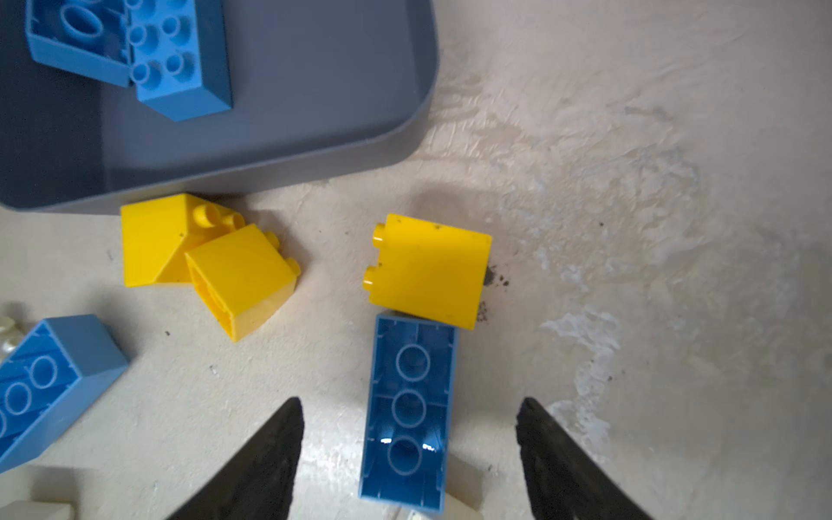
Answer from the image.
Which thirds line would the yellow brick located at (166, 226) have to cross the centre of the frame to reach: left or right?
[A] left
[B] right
B
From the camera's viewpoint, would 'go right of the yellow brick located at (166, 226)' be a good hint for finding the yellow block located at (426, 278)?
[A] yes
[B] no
A
